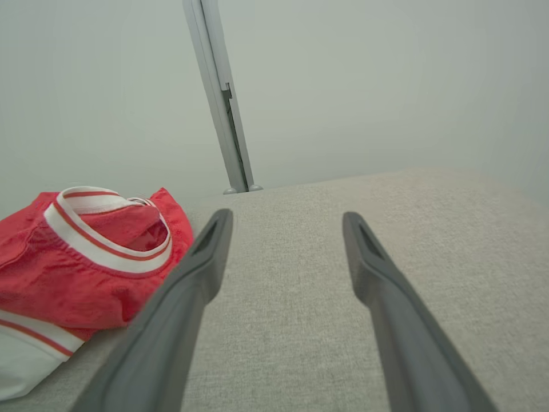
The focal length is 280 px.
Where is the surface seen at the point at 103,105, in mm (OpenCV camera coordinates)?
(-404, -239, 671)

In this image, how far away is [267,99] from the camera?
0.65 m

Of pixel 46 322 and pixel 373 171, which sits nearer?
pixel 46 322

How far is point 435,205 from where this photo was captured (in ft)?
1.08

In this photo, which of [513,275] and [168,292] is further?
[513,275]

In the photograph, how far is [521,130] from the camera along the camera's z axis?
639 mm

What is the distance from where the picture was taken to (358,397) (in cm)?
16.6

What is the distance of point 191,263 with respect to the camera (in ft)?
0.27

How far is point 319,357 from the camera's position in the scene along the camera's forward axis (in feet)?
0.62

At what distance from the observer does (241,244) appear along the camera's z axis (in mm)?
312

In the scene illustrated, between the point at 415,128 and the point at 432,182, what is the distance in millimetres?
338

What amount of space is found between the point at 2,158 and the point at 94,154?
26.0 cm

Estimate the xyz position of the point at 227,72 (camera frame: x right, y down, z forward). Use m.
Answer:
(-0.104, -0.299, 0.630)

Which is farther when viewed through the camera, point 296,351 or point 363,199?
point 363,199

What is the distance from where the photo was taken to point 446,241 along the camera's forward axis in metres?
0.27

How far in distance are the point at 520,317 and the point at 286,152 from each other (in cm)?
58.1

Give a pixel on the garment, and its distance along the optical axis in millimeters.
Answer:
(58, 274), 187 millimeters

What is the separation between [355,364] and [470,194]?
11.03 inches
